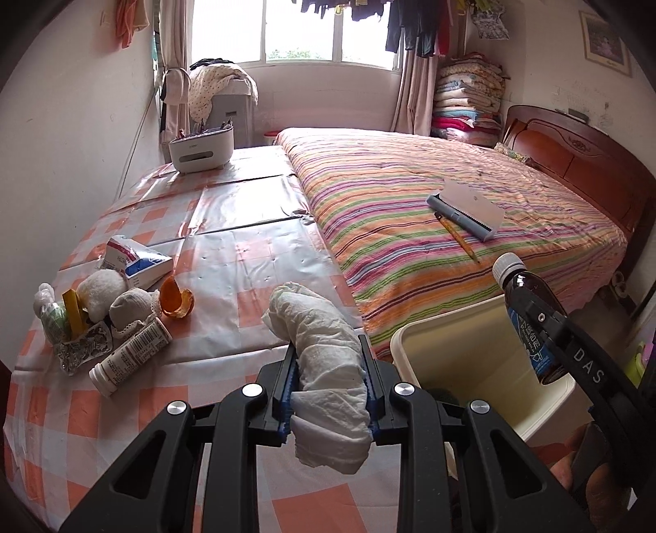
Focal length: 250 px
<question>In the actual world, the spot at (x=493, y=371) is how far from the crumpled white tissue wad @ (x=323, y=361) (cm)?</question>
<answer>36.3</answer>
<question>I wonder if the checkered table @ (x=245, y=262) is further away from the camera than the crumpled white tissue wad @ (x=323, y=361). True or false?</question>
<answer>true</answer>
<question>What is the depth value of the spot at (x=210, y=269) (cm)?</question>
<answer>31.5</answer>
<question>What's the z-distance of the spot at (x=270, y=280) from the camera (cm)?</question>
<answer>30.3</answer>
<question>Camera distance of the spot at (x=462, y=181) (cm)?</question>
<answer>65.4</answer>
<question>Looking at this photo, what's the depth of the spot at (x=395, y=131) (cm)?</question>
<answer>239.5</answer>
